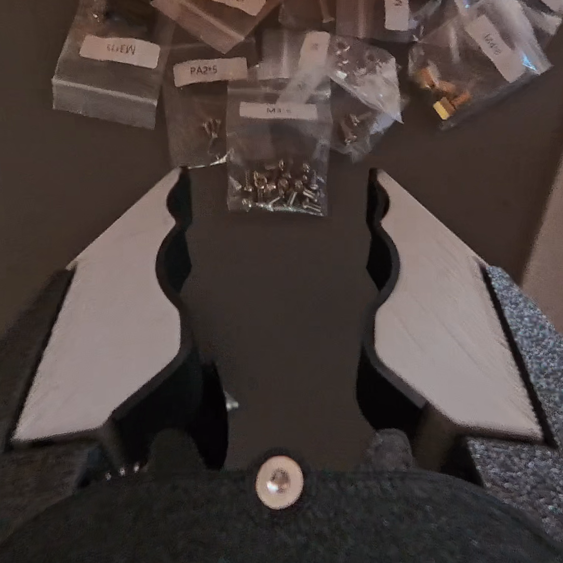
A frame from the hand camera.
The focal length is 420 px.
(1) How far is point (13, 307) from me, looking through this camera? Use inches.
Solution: 6.1
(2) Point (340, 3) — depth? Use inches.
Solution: 6.1
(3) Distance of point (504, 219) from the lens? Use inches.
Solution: 6.5
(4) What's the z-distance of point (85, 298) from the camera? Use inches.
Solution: 3.3
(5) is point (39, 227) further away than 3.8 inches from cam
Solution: Yes.
